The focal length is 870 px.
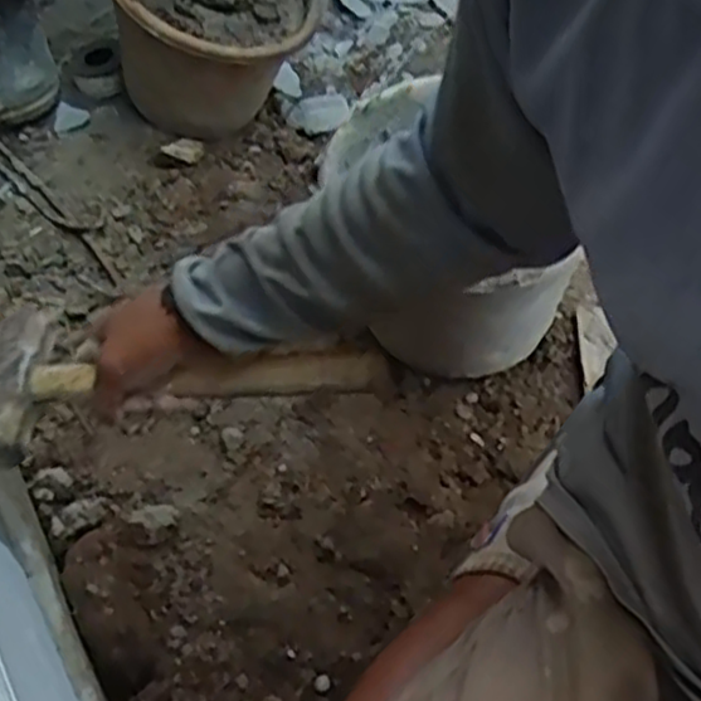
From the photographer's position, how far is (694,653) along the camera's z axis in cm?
42.0

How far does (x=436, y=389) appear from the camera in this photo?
0.866 meters

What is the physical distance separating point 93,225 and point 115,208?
3.7 cm

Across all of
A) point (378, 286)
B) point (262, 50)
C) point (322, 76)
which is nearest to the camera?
point (378, 286)

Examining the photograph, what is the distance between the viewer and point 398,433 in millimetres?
827

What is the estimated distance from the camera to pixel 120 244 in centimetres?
100.3

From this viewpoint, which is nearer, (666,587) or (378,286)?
(666,587)

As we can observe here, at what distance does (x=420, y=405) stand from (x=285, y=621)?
0.239 meters

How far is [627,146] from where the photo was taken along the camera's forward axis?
273mm

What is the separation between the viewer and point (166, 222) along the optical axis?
103.5cm

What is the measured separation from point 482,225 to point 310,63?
859 mm

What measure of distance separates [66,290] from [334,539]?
1.364 feet

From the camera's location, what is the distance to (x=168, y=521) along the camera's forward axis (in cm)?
79.0

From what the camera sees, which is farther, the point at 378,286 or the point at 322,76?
the point at 322,76

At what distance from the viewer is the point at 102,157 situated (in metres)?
1.119

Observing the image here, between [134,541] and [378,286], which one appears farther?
[134,541]

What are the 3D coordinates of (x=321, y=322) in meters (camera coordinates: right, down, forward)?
(-0.017, -0.016, 0.519)

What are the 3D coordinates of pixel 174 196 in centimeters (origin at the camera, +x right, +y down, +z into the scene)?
(-21.6, -18.8, 105.6)

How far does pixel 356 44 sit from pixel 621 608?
1.028 meters

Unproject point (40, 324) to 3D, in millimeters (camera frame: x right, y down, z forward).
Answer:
(-219, -19, 607)

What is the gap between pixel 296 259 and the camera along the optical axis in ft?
1.714

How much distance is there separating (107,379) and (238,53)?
551 mm

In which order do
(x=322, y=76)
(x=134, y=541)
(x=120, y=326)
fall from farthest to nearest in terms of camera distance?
(x=322, y=76)
(x=134, y=541)
(x=120, y=326)
